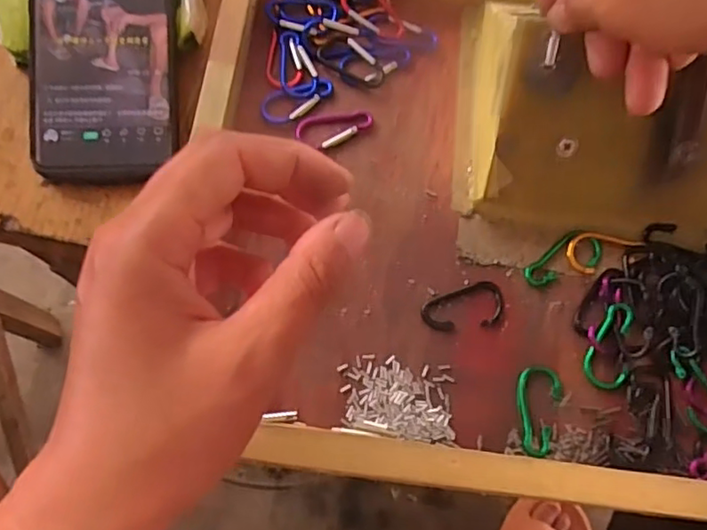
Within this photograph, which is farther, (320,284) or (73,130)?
(73,130)

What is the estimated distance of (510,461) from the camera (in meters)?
0.273

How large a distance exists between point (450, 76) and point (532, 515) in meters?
0.583

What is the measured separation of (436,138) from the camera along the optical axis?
0.357 m

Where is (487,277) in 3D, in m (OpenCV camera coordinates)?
(0.072, 0.007, 0.329)

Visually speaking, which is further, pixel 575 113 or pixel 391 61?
pixel 391 61

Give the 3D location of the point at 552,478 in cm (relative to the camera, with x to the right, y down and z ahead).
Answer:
(8.8, 9.5, 27.2)

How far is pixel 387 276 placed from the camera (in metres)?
0.325

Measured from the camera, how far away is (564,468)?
0.273m

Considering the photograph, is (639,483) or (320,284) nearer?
(320,284)

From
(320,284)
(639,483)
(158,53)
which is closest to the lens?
(320,284)

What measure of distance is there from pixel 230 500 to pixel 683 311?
0.603 meters

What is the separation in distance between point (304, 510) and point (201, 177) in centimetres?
65.6

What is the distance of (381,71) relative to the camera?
361 millimetres

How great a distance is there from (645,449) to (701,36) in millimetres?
196

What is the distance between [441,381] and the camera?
308 mm

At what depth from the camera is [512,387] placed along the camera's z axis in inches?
12.23

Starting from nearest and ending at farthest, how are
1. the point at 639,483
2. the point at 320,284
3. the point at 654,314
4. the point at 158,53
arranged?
the point at 320,284
the point at 639,483
the point at 654,314
the point at 158,53

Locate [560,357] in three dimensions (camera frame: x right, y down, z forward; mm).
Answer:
(107, 47, 317)

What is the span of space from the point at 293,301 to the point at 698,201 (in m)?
0.249

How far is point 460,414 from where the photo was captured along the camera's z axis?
11.96 inches

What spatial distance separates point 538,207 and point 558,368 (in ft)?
0.277

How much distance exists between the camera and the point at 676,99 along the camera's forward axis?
287 mm
